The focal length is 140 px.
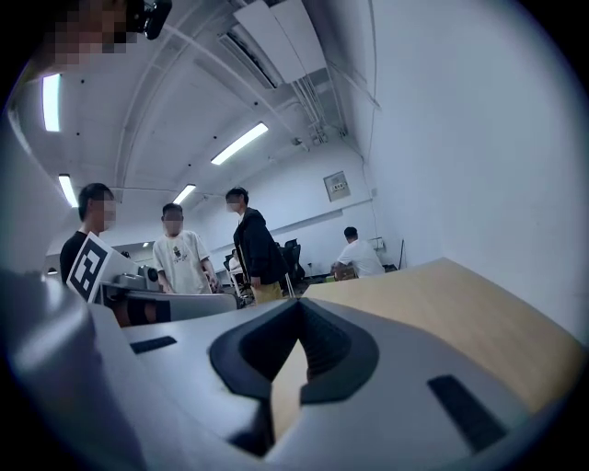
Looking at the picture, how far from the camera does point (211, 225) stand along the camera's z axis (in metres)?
4.58

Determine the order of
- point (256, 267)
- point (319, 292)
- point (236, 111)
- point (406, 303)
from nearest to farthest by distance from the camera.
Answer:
point (406, 303) < point (319, 292) < point (256, 267) < point (236, 111)

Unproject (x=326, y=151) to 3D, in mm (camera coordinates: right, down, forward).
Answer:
(668, -1858, 2869)

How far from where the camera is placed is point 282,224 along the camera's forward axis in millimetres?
3470

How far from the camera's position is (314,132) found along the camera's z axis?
8.616 feet

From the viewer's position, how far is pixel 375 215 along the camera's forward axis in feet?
8.47

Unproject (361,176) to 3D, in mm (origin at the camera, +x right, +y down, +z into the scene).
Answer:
(1344, -1185, 2638)

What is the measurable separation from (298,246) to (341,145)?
2.43 m

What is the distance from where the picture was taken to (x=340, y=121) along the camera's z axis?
7.497 ft

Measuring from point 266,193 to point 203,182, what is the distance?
182.7 cm

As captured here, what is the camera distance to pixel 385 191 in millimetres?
1801

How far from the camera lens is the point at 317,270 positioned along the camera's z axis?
3.30 metres

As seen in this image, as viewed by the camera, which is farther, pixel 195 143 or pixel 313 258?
pixel 313 258

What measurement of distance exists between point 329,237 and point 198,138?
3.39m

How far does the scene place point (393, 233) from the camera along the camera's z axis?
1.92 metres

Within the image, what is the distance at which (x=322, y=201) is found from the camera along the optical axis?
3.03 metres

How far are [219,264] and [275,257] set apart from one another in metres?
4.18

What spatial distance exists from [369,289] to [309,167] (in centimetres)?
297.4

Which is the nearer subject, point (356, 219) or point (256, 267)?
point (256, 267)

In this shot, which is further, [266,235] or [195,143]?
[195,143]

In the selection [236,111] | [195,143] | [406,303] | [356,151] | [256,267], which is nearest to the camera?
[406,303]

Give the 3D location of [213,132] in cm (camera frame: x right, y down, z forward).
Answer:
(-153.3, -184.9, 201.6)

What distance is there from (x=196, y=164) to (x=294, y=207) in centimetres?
253.7
